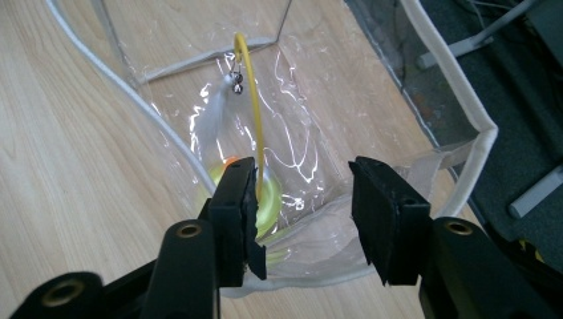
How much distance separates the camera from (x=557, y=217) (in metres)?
1.309

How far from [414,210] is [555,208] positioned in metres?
1.771

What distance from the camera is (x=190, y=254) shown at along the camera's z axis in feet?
0.195

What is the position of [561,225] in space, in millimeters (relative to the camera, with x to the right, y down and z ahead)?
(1275, 295, 1303)

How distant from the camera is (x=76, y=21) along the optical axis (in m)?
0.343

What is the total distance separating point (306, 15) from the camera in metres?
0.427

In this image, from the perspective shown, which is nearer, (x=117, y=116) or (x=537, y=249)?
(x=117, y=116)

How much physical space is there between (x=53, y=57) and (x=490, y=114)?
1643 millimetres

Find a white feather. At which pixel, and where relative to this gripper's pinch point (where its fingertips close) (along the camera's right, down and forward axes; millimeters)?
(217, 110), offset (-88, -70, 246)

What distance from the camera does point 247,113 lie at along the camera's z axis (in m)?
0.368

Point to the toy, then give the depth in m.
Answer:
(268, 200), 0.345 m

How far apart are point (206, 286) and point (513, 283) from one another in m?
0.055

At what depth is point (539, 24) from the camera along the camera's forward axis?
3.925 feet

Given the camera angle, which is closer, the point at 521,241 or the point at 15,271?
the point at 15,271

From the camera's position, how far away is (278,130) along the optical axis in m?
0.372

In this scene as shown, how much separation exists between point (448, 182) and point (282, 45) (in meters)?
0.312

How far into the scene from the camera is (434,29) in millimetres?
185

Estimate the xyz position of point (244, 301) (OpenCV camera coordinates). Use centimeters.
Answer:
(-3.9, 15.4, 31.5)

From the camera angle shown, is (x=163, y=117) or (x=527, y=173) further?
(x=527, y=173)

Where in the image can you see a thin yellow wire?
[255, 101]
